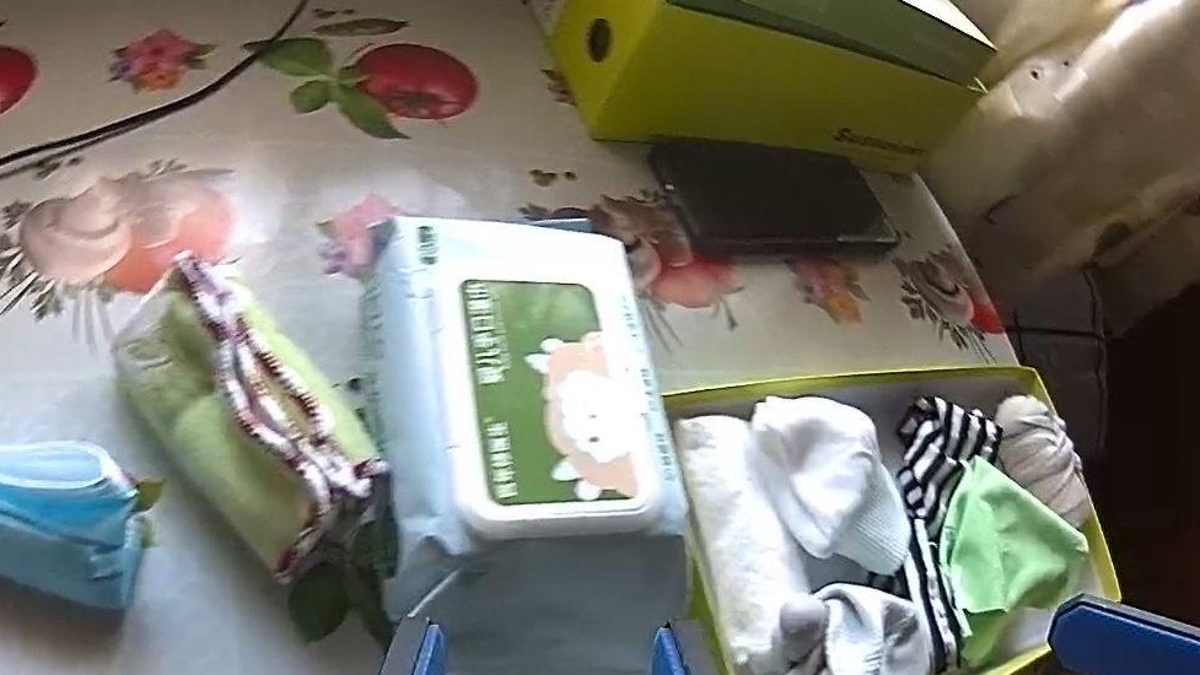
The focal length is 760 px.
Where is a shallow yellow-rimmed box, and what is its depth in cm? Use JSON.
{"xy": [884, 398], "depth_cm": 35.1}
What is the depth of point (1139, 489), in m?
0.818
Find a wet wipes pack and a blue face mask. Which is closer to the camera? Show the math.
Wet wipes pack: pixel (516, 409), depth ≈ 22.8 cm
Blue face mask: pixel (44, 514), depth ≈ 20.2 cm
Comparison: 20.2 < 22.8
Answer: blue face mask
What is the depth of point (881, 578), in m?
0.298
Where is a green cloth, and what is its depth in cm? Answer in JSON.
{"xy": [1007, 547], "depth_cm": 31.0}
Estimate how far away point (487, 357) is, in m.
0.233
